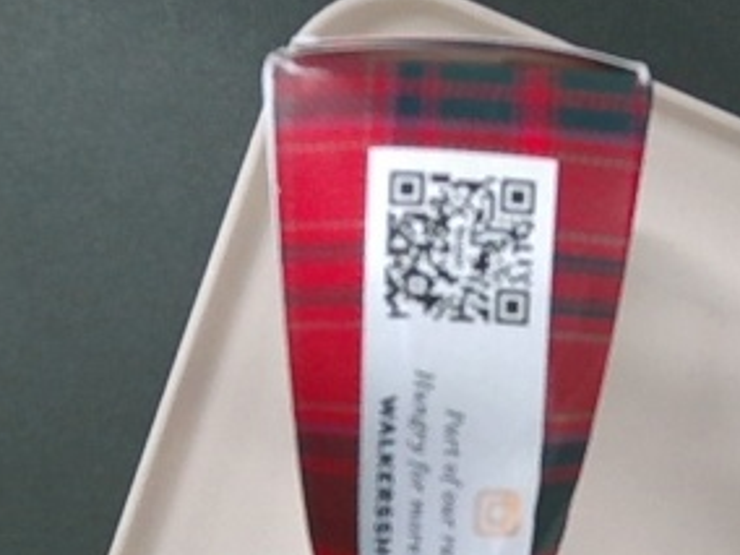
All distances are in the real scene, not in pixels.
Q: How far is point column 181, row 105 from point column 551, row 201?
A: 0.188 m
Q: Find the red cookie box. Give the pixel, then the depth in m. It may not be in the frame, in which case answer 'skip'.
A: column 446, row 441, 0.096 m
